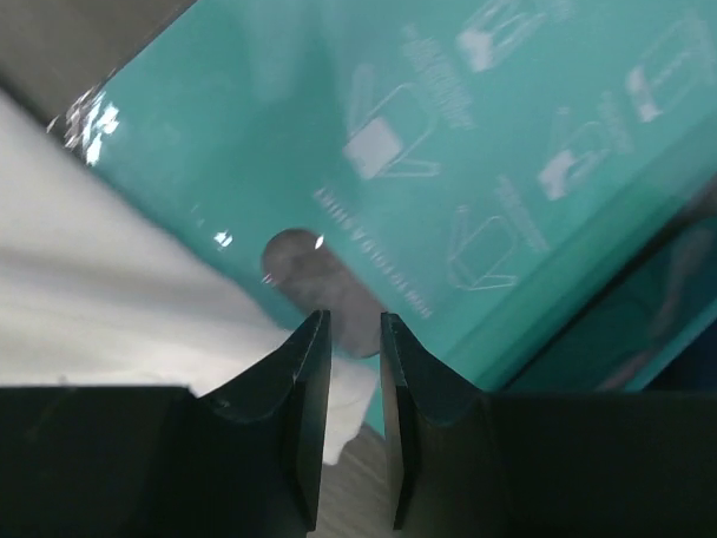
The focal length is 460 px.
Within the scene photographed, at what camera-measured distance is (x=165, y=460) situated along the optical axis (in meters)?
0.035

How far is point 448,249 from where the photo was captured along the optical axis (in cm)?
23.4

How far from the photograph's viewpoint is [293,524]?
0.266ft

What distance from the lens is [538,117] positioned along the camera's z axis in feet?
0.747

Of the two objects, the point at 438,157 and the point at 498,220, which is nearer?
the point at 438,157

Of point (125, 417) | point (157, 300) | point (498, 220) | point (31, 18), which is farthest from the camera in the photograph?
point (498, 220)

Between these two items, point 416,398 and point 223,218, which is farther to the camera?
point 223,218

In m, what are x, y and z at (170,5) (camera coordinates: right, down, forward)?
(-0.066, -0.093, 0.161)

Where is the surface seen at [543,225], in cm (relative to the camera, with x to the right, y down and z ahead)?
(10.1, -2.4, 25.1)

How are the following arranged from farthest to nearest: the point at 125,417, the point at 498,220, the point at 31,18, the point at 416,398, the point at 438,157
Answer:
the point at 498,220 > the point at 438,157 > the point at 31,18 > the point at 416,398 > the point at 125,417

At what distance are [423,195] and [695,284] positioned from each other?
0.478ft

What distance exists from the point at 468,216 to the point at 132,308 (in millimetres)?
160

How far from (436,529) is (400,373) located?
0.033 meters

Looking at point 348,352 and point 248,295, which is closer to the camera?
point 248,295

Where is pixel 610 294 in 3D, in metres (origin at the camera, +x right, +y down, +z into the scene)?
(0.151, 0.015, 0.274)

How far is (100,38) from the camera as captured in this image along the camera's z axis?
0.517 ft

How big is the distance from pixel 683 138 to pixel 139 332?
31.0 cm

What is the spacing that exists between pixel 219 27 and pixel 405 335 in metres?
0.134

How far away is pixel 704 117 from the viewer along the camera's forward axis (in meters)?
0.267

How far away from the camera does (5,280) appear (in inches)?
6.68

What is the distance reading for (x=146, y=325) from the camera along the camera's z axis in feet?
0.635

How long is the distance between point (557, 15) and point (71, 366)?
10.44 inches

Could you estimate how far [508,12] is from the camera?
20.5 cm
